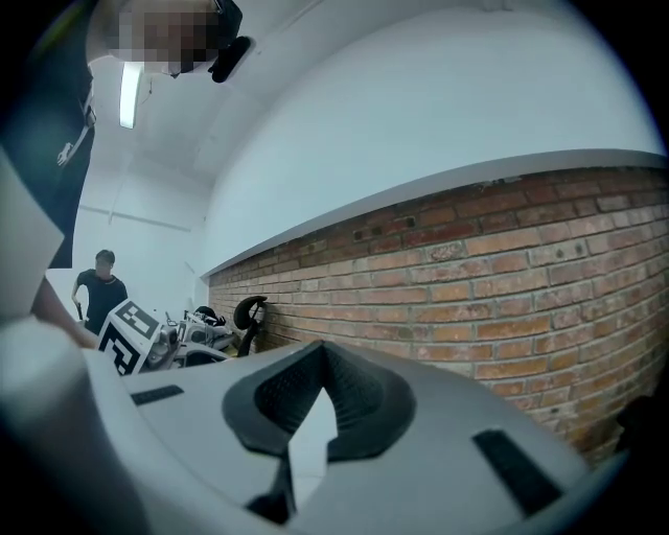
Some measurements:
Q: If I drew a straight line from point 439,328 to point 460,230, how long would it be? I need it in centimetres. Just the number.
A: 27.9
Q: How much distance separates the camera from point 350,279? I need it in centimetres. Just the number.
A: 56.0
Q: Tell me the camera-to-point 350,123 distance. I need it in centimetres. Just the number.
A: 47.6
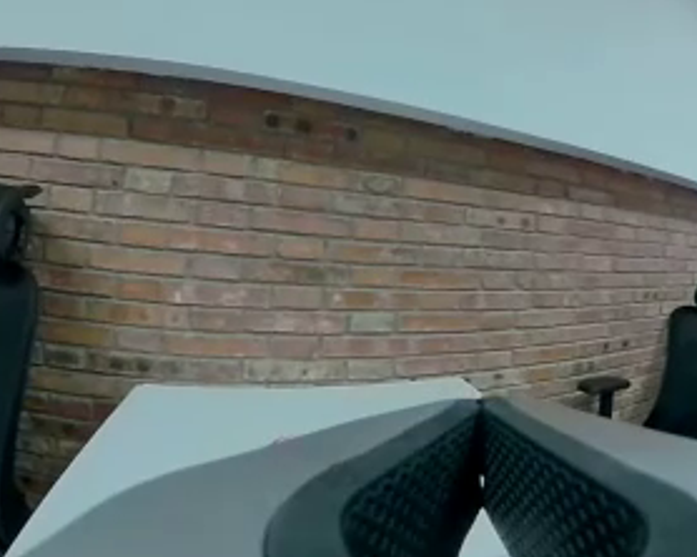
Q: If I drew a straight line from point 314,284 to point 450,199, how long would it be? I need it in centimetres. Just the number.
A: 39.7
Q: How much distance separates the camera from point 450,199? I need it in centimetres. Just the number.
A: 93.4
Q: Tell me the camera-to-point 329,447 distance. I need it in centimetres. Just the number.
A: 9.3
